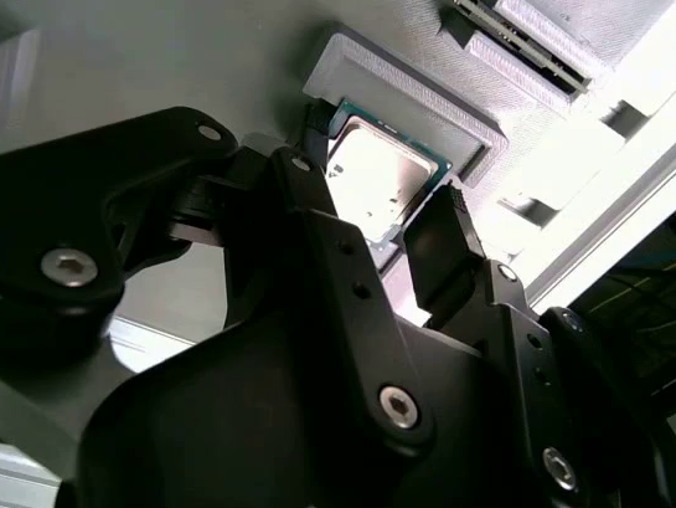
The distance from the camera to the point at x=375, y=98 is 13.4 centimeters.
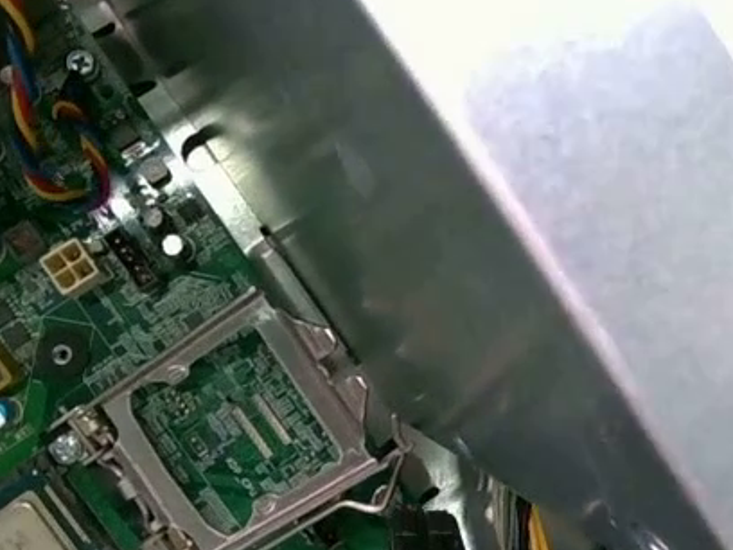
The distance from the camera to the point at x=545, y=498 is 8.3 centimeters.
